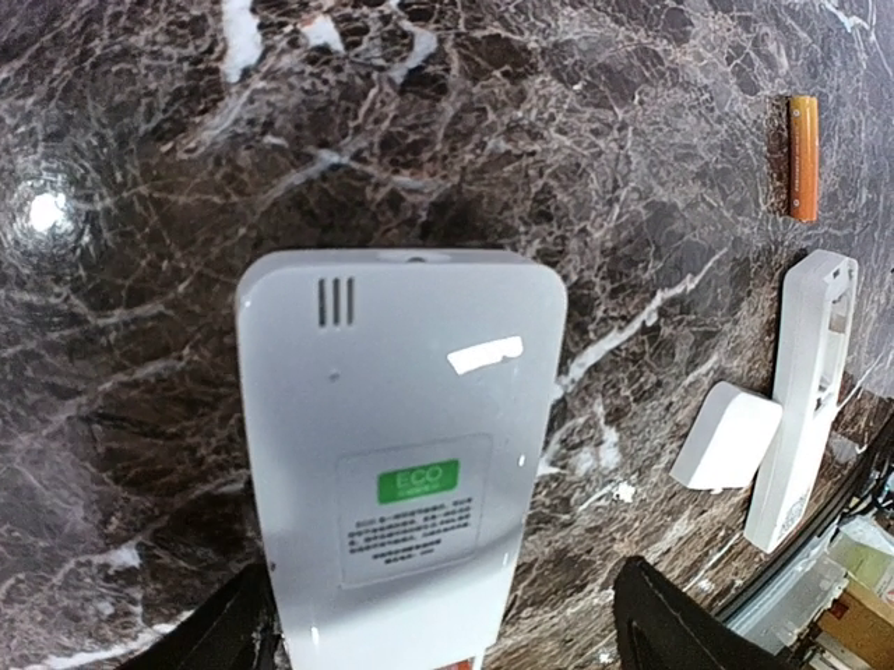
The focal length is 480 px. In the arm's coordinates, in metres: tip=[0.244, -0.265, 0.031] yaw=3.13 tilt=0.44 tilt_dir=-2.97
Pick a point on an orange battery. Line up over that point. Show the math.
Orange battery: at (802, 105)
Going straight down, the gripper lands at: (445, 588)
Gap right in the picture ≈ 0.134 m
Gap up in the picture ≈ 0.113 m
Picture right, in the arm's axes = (cos(yaw), sin(yaw)) = (cos(3.13), sin(3.13)) = (-1.000, 0.012)
Picture up, in the arm's axes = (-sin(yaw), cos(yaw)) = (-0.012, -1.000)
Move = gap right × picture right + gap up × picture up = 0.134 × (-1.000, 0.012) + 0.113 × (-0.012, -1.000) = (-0.135, -0.111) m
Goal = tip + move = (0.244, -0.265) + (-0.135, -0.111) = (0.109, -0.376) m
Length of the move = √((-0.135)² + (-0.111)²) = 0.175 m
Lined up before the move (within 0.02 m)? 0.175 ≥ 0.02, so no
